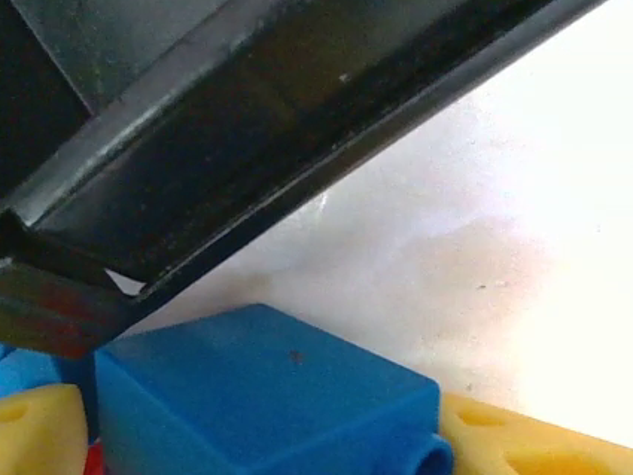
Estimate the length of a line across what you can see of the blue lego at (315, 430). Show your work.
True size ≈ 4.6 cm
Edges: (100, 430), (435, 430)
Size in pixels = 435 - 100 = 335 px
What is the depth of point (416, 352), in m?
0.099
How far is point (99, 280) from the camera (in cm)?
6.9
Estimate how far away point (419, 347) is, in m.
0.099
